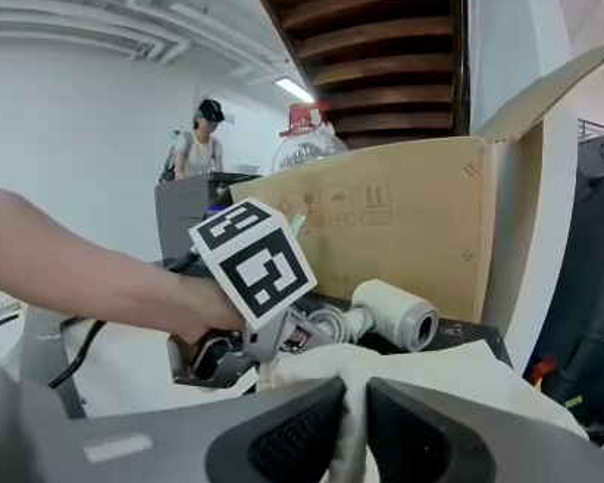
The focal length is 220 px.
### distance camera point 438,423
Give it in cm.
About 4.7 centimetres from the camera.

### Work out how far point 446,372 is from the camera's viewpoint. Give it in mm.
168 millimetres, roughly.

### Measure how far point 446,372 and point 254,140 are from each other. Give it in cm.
That's roughly 343.9 centimetres.

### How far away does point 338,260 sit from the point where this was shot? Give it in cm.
It's about 39.7 centimetres away.

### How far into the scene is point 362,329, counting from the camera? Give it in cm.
Estimated at 25.7 centimetres.

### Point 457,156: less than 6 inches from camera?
no

